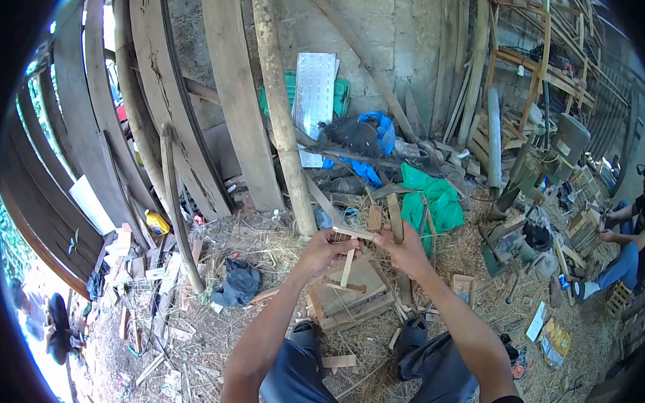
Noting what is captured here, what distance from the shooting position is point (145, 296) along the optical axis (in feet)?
2.81

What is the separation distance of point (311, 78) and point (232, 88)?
1.594ft

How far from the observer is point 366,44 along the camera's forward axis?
3.468ft

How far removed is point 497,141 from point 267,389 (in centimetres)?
148.8

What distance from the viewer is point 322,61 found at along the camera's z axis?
106.5 cm

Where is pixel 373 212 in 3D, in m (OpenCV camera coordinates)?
(0.229, 0.050, 0.970)

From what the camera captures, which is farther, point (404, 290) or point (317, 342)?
point (317, 342)

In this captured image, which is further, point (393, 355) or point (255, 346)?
point (393, 355)

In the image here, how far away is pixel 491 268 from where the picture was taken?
0.73 m

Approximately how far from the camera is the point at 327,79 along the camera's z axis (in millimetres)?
1099

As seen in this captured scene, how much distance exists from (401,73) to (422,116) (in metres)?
0.35

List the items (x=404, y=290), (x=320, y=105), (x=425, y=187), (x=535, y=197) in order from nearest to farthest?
1. (x=404, y=290)
2. (x=535, y=197)
3. (x=425, y=187)
4. (x=320, y=105)

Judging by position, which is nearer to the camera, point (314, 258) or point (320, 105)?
point (314, 258)

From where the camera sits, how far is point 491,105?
1011 millimetres

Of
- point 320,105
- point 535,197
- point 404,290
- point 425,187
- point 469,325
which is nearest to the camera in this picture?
point 469,325

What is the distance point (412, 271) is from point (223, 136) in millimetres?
1282

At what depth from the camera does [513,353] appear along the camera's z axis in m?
0.45

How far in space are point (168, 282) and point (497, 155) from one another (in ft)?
6.39

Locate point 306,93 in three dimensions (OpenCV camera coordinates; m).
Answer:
(-0.094, -0.605, 1.123)

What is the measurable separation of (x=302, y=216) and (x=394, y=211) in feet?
1.90

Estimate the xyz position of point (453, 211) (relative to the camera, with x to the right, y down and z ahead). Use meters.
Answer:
(0.595, 0.041, 0.872)

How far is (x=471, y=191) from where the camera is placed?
102.9 cm

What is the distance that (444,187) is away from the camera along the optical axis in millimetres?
902
